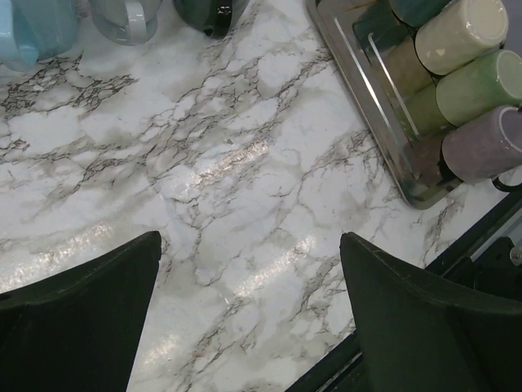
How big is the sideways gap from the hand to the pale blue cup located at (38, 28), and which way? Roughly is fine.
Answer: Relative to the jaws, the side-to-side position of the pale blue cup located at (38, 28) is 18 cm to the left.
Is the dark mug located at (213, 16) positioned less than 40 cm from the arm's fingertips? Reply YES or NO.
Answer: YES
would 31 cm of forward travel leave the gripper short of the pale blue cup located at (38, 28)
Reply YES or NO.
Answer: NO
